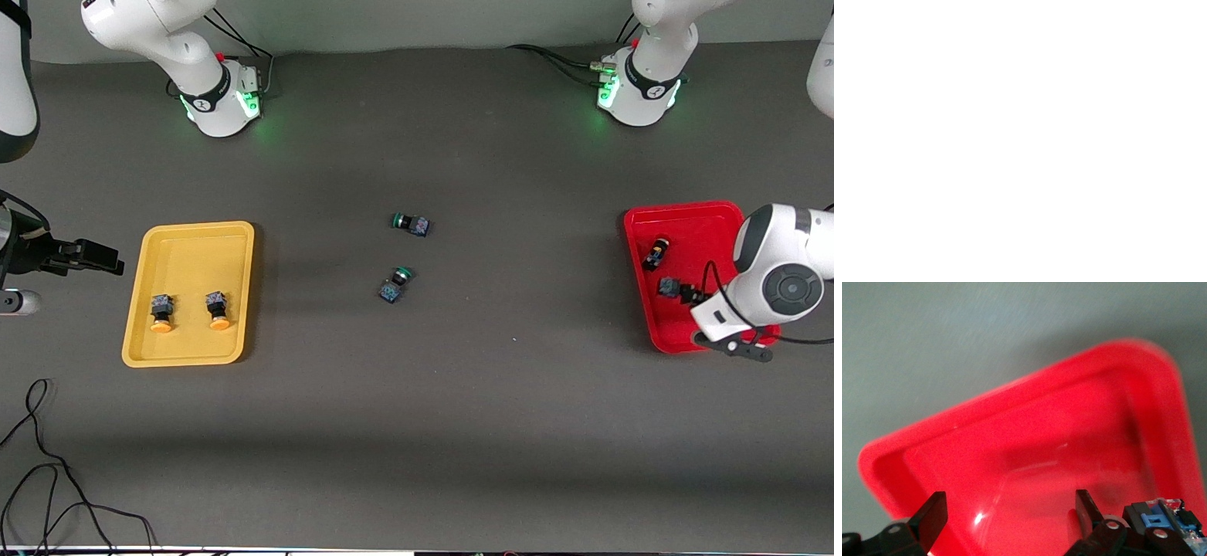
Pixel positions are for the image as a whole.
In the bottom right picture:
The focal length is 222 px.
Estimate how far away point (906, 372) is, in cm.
18.4
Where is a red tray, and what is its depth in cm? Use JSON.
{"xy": [1041, 430], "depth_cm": 18.5}
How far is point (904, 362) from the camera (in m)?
0.181
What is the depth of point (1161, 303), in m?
0.138
